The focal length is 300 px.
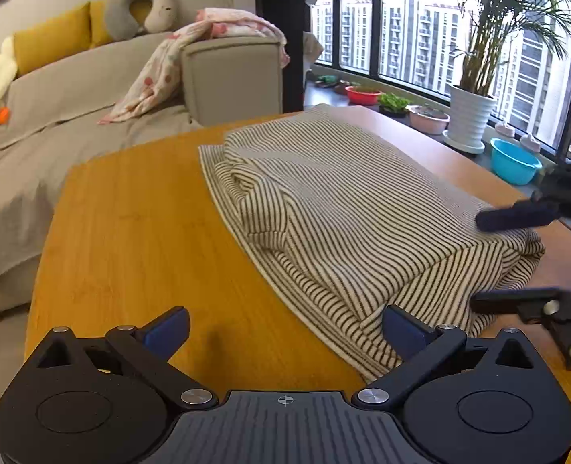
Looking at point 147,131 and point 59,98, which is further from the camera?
point 59,98

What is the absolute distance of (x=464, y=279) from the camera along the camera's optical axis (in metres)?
0.149

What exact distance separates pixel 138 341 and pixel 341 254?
12.1 cm

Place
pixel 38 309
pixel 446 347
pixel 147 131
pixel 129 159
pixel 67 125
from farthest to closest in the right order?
pixel 67 125 → pixel 147 131 → pixel 129 159 → pixel 38 309 → pixel 446 347

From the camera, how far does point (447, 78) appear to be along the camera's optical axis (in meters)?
1.980

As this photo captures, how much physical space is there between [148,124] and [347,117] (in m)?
0.514

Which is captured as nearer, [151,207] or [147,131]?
[151,207]

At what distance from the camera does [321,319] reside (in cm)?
15.9

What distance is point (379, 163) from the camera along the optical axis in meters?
0.249

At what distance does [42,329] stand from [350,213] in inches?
9.34

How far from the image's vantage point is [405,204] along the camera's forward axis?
201mm

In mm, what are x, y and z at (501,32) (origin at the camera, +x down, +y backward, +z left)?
(-1165, -1099, -1249)

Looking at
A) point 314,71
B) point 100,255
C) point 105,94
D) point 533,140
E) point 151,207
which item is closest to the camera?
point 100,255

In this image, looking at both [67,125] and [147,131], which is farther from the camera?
[67,125]

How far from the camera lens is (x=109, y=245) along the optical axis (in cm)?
22.7

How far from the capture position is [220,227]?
243 millimetres

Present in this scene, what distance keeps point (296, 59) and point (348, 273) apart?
4.308ft

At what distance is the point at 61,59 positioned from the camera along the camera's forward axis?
2.813 ft

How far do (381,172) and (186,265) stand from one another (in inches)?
6.70

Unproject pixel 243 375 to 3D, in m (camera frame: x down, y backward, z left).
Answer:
(0.076, -0.145, 0.022)

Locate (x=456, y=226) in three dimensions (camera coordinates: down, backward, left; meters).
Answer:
(-0.004, -0.172, -0.110)

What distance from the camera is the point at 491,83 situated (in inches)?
52.02

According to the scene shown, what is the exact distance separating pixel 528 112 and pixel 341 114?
1958 millimetres
